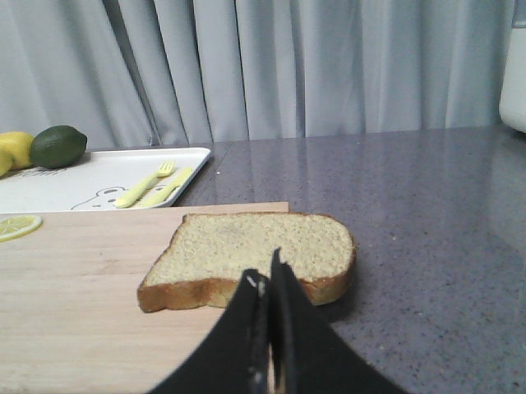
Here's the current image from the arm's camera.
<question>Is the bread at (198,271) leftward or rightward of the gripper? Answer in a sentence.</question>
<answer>For alignment with the bread at (198,271), the direction of travel is left.</answer>
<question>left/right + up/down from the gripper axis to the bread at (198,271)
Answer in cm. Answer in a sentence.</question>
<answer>To center the bread at (198,271) on the tool axis, the gripper moves 4.6 cm to the left and 7.7 cm down.</answer>
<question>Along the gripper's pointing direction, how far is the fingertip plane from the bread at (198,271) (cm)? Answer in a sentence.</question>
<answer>The bread at (198,271) lies ahead of the gripper tips, along the gripper axis, by 13.6 cm.</answer>
